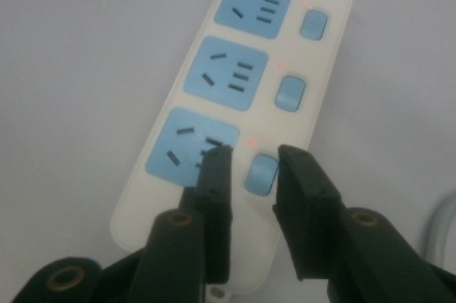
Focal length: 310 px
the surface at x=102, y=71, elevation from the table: 0.0 inches
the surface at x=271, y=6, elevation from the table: 1.1 inches
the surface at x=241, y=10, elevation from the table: 1.1 inches
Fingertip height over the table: 2.0 inches
